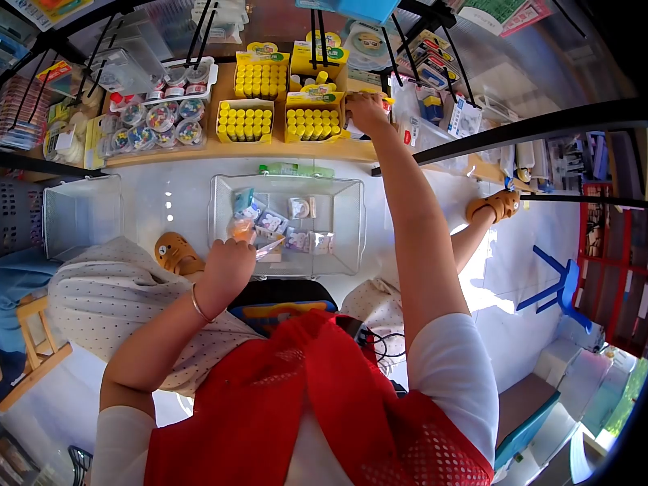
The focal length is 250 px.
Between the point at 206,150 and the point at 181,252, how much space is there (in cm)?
28.1

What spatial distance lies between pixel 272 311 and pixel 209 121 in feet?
1.60

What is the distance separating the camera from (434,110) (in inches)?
26.17

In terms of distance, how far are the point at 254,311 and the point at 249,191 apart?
32.0 cm

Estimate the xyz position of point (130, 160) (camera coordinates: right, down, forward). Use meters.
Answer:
(-0.500, -0.224, 0.484)

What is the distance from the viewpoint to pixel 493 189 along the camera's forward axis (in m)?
0.90

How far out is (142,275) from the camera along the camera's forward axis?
35.4cm

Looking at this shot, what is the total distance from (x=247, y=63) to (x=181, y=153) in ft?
0.93

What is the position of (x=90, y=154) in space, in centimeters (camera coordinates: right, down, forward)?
(-63.4, -25.2, 42.7)

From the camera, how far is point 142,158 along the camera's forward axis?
0.50m

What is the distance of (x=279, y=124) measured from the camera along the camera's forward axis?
22.20 inches

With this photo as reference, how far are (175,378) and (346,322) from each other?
0.32 m

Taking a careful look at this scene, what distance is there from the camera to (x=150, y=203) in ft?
1.92

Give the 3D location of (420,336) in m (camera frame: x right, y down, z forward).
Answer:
(0.100, 0.094, 0.229)

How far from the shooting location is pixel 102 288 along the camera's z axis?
0.26 metres

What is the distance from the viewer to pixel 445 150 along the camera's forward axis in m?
0.43

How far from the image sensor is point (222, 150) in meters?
0.57
